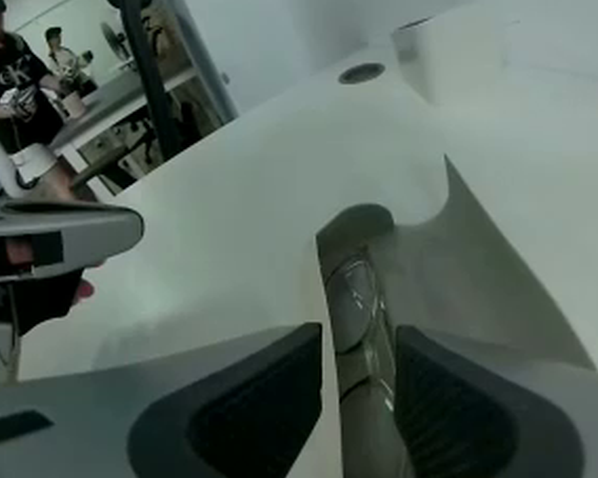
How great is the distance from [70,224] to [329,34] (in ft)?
1.816

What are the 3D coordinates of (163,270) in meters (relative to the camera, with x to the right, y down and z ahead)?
(-0.120, 0.030, 0.285)

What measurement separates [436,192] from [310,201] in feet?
0.342

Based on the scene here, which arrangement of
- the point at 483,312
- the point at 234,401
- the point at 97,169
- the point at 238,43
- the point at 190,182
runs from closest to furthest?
the point at 234,401
the point at 483,312
the point at 190,182
the point at 238,43
the point at 97,169

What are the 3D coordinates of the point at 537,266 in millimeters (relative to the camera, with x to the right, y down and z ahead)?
(126, 20, 143)

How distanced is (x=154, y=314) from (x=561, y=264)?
28.1 centimetres

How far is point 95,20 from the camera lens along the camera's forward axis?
9.946ft

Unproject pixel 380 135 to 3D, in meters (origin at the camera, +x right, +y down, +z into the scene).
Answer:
(0.076, -0.097, 0.284)

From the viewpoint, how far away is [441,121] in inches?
10.24

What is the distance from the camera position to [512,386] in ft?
0.211

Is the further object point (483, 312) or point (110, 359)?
point (110, 359)

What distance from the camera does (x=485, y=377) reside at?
7.0 cm

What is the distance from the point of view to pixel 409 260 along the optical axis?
181 millimetres

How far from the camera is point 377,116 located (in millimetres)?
306

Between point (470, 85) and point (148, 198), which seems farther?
point (148, 198)

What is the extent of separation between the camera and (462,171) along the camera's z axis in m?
0.210

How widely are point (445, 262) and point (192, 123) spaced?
77.0 centimetres

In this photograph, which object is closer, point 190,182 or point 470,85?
point 470,85

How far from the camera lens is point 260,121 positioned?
0.410 m

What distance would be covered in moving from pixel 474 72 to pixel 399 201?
173 mm

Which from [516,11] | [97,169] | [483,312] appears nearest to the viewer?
[483,312]

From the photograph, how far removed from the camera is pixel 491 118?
231 millimetres

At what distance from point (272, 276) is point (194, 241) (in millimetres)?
101
